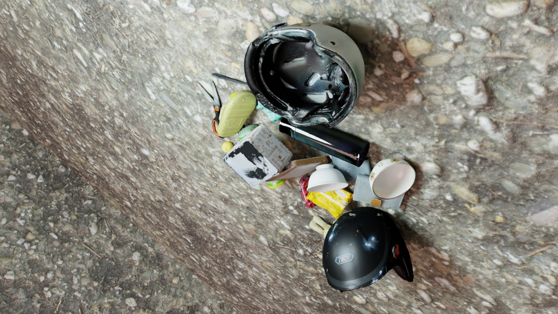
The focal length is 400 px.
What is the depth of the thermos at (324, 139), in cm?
105.7
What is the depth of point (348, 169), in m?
1.11
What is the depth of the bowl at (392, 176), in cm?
100.3
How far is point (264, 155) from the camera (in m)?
1.25
